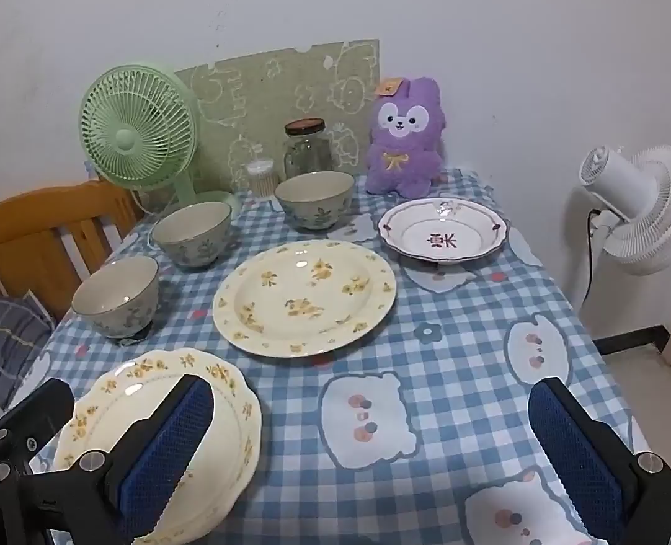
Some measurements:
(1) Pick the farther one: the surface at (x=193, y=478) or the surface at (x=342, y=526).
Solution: the surface at (x=193, y=478)
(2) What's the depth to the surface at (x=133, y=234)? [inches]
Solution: 27.9 inches
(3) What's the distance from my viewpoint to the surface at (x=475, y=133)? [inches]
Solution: 27.9 inches
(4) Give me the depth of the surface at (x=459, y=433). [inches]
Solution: 11.2 inches
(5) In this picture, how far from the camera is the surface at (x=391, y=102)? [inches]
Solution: 24.7 inches
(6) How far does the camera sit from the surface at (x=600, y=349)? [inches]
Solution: 43.2 inches
